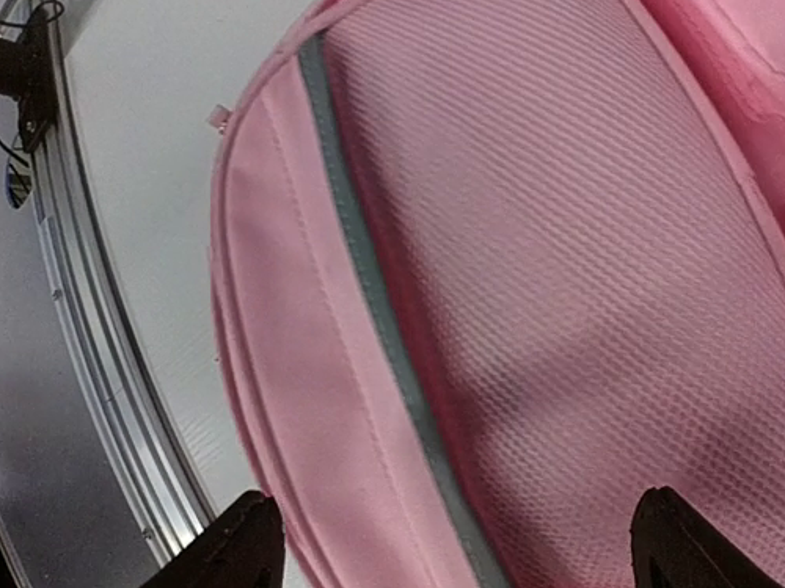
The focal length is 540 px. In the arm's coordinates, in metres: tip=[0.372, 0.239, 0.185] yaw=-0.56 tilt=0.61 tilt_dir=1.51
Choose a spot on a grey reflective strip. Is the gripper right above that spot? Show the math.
Grey reflective strip: pixel (493, 579)
Going straight down, the gripper lands at: (519, 459)
Offset right in the image ≈ -0.006 m
Offset up in the image ≈ -0.034 m
Image right, in the arm's axes = (cos(yaw), sin(yaw)) = (cos(-0.56), sin(-0.56)) = (0.847, -0.531)
Image up, in the arm's axes = (-sin(yaw), cos(yaw)) = (0.531, 0.847)
Move = offset right * image right + offset up * image up = -0.006 * (0.847, -0.531) + (-0.034) * (0.531, 0.847) = (-0.023, -0.026) m
Target = tip + move = (0.372, 0.239) + (-0.023, -0.026) = (0.349, 0.213) m
Length of the move = sqrt((-0.023)^2 + (-0.026)^2) = 0.035 m
Lined up (within 0.02 m)? 0.035 >= 0.02, so no
